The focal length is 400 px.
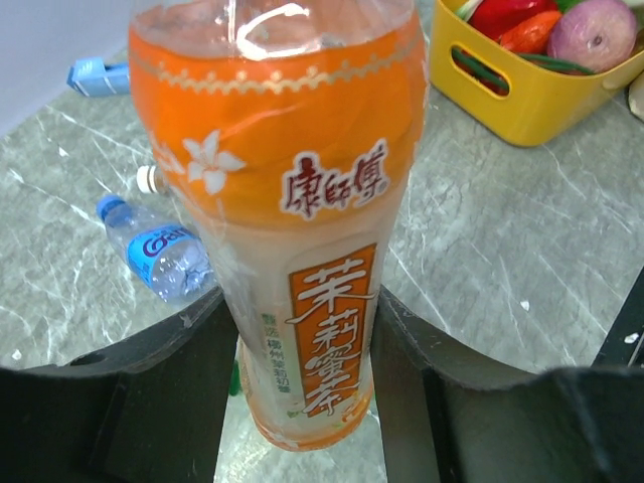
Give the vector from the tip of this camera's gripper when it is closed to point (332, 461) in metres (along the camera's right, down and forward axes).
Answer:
(0.016, 0.167, 0.182)

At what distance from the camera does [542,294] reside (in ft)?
1.261

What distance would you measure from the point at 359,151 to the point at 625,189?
49.3 cm

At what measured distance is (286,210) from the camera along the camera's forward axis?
0.072 meters

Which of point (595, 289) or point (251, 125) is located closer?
point (251, 125)

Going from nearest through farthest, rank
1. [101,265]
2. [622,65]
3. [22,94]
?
[622,65], [101,265], [22,94]

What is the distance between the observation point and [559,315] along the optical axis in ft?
1.230

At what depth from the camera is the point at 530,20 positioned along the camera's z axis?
0.431m

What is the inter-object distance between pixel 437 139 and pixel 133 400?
467 millimetres

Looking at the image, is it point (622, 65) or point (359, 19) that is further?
point (622, 65)

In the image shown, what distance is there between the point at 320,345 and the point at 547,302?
34.7cm

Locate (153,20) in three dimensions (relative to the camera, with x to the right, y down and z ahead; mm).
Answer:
(-28, -37, 64)

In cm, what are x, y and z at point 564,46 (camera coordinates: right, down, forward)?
(24.7, -20.1, 39.6)

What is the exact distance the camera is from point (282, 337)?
0.109m

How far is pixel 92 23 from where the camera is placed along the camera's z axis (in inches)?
21.05

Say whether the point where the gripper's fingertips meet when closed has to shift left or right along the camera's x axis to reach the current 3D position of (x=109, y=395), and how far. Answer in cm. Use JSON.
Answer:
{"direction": "left", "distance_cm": 2.6}

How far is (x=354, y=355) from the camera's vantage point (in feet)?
0.423

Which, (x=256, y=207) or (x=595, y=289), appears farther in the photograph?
(x=595, y=289)

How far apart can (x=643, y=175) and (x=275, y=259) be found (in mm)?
520

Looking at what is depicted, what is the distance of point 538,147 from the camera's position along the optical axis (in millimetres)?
460

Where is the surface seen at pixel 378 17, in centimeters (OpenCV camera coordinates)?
(0.9, -3.6, 6.2)

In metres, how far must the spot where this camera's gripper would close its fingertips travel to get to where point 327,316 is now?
0.046

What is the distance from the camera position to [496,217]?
423mm

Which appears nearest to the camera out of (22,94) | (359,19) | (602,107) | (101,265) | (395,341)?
(359,19)

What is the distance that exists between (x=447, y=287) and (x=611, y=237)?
0.184m

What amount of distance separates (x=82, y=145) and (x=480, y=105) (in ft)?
1.617

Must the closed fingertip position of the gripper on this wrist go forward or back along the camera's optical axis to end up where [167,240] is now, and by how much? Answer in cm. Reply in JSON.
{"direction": "forward", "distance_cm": 20.4}
